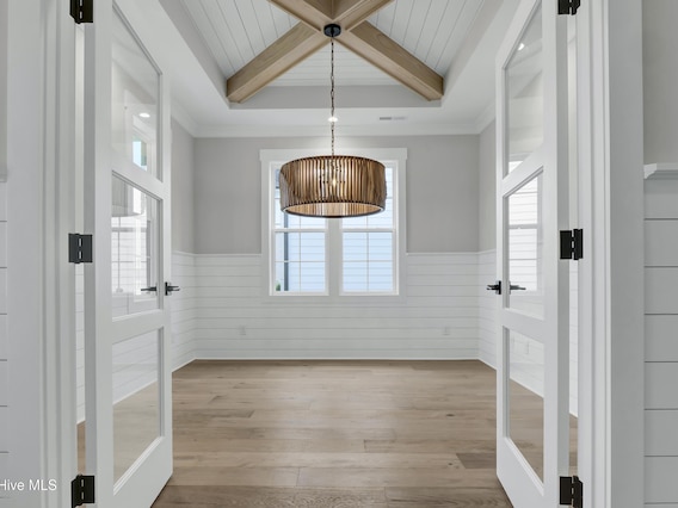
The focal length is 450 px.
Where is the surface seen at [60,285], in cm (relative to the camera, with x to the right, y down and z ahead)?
(-78, 9, 124)

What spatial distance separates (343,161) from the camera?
3009 millimetres

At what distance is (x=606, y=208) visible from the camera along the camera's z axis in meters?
1.21

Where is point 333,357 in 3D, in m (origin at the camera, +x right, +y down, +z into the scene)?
(-0.06, 1.16, 5.07)

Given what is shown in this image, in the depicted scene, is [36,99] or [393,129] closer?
[36,99]

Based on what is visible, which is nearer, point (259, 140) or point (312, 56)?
point (312, 56)

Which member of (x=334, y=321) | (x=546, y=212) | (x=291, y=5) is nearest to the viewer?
(x=546, y=212)

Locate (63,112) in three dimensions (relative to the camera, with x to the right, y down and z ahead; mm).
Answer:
(-778, -400, 1261)

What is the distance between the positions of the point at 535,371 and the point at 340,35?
2899mm

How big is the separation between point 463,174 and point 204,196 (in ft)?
9.76

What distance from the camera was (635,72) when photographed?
1211 mm

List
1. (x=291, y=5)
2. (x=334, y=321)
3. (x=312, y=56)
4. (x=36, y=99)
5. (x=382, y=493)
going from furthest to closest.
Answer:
(x=334, y=321)
(x=312, y=56)
(x=291, y=5)
(x=382, y=493)
(x=36, y=99)

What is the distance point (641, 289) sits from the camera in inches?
47.5

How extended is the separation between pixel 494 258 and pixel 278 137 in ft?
8.91

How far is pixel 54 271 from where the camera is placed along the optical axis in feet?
4.06

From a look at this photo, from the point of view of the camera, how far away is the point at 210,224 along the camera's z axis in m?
5.17

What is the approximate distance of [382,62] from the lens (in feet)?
12.9

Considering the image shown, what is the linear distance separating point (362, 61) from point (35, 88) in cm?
339

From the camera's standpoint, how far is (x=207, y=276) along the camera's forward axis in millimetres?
5136

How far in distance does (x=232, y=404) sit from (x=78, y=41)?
8.50 feet

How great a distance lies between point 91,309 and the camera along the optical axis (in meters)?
1.35

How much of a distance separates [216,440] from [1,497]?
1389 millimetres

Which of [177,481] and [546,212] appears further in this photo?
[177,481]
